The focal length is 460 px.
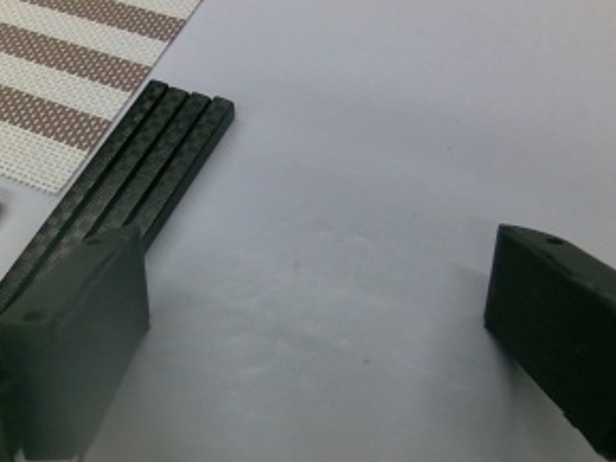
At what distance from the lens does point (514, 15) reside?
155mm

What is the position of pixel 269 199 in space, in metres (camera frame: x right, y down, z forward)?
(-0.010, -0.008, 0.117)

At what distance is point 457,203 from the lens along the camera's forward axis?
0.394 feet

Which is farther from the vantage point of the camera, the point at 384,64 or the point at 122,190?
the point at 384,64

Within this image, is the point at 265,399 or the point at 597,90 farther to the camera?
the point at 597,90

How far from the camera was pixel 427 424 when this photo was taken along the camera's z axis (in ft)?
0.312

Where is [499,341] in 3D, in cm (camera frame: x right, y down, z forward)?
(4.2, 2.4, 10.4)

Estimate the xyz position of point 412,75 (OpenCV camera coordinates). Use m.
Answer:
(0.031, -0.047, 0.140)

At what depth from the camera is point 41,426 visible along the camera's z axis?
61 mm

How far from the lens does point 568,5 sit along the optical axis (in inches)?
6.27

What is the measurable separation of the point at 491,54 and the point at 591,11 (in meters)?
0.043

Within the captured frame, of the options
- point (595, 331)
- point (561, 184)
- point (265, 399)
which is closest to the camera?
point (595, 331)

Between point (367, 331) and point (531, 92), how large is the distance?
90mm

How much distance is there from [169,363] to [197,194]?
0.042 meters

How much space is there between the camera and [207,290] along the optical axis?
10.5 cm

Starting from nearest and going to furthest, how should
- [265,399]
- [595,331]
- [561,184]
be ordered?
[595,331], [265,399], [561,184]

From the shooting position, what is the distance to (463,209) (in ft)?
0.392

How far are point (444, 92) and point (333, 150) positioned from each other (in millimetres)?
40

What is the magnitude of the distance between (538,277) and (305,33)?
0.344 feet

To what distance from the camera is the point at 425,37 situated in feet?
0.487

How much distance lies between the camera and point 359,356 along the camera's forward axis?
0.330ft

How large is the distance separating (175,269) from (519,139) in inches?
3.87

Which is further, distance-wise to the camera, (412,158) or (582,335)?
(412,158)
